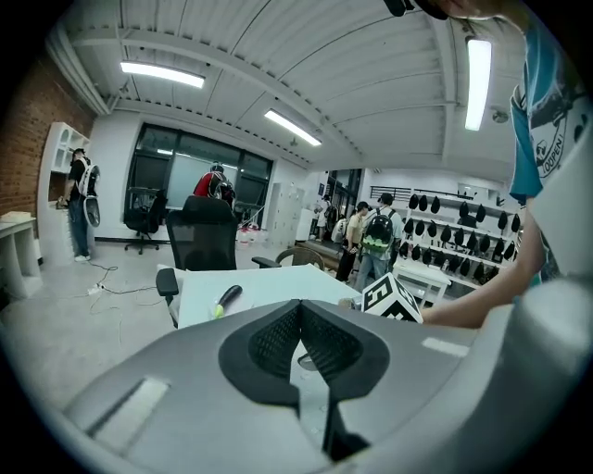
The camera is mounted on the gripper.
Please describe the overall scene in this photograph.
The photograph shows a wide, fisheye view of a bright indoor workspace with a white ceiling, long light fixtures and a brick wall on the left. A gripper is in the foreground before a white table holding a dark, elongated object, with black office chairs nearby. Several people stand in the background, and rows of dark items line the white shelves on the right.

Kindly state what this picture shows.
The picture shows a gripper's view of a white table in a busy indoor room, with a person close by on the right and other people standing farther back.

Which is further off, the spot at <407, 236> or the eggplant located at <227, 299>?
spot at <407, 236>

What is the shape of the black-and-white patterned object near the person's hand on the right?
It is shaped like a cube.

